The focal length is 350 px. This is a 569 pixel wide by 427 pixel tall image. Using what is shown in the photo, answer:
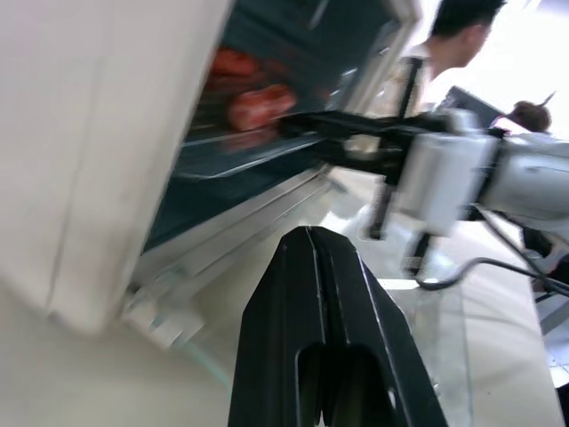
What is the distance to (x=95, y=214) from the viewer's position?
0.10 m

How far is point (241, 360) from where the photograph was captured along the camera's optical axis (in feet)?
0.20

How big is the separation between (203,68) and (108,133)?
31 millimetres

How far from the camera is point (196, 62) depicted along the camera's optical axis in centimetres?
7.8

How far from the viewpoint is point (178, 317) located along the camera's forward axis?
0.14 metres

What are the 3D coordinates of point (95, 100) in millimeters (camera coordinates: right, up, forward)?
(-48, 29, 88)

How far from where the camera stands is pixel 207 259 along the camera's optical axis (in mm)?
188

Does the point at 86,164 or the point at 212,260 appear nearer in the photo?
the point at 86,164

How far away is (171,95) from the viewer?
82mm

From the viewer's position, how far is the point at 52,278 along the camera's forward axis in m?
0.12

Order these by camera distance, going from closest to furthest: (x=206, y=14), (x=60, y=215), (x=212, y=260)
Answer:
(x=206, y=14) < (x=60, y=215) < (x=212, y=260)

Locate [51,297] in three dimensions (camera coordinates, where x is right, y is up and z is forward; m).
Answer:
(-0.086, -0.031, 0.128)

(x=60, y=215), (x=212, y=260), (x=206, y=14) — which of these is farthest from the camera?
(x=212, y=260)

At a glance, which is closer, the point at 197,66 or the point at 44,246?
the point at 197,66

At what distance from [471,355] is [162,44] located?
12.29 inches

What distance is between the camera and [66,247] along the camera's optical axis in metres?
0.11

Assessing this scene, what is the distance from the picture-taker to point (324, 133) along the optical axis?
23.5cm

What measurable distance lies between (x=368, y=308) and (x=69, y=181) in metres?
0.09

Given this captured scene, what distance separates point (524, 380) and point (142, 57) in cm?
35.5

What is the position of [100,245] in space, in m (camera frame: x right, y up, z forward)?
(-0.057, -0.010, 0.108)

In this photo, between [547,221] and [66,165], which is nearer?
[66,165]

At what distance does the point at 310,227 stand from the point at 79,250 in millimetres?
77
